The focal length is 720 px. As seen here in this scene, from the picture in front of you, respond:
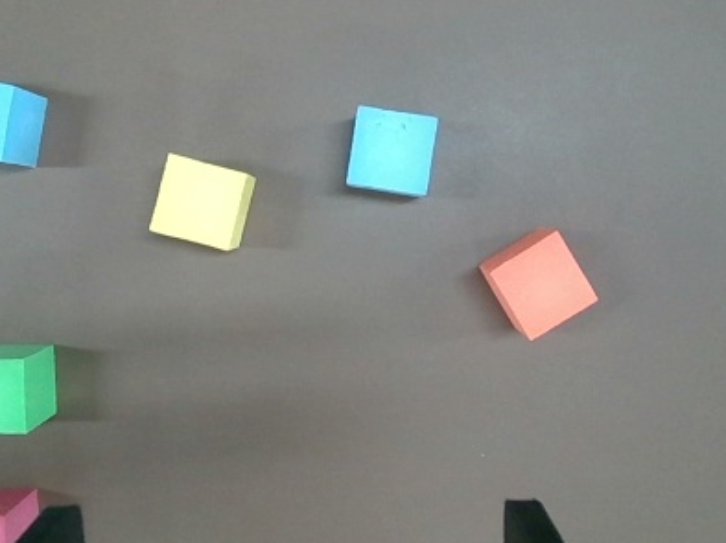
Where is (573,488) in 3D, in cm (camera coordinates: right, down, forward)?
(17.9, 18.5, 61.5)

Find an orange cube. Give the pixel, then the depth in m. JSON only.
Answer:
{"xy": [538, 282], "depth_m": 0.541}

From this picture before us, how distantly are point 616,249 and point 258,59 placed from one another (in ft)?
1.10

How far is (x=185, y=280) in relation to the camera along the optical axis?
1.958 ft

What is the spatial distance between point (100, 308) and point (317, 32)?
294 millimetres

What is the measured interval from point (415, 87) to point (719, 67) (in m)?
0.25

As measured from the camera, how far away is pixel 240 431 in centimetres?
60.8

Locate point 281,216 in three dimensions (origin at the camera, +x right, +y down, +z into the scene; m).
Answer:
(-0.069, -0.046, 0.593)

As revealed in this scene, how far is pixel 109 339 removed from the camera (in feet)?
1.97

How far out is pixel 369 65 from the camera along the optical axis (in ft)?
1.91

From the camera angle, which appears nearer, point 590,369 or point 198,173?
point 198,173

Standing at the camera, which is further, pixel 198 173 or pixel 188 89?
pixel 188 89

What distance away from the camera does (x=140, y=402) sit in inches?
23.80

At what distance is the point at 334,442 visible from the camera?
61.0 centimetres

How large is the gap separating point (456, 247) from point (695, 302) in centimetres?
20.6

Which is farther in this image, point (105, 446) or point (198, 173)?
point (105, 446)

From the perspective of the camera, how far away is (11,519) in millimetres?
560

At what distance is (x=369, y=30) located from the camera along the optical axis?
0.58m
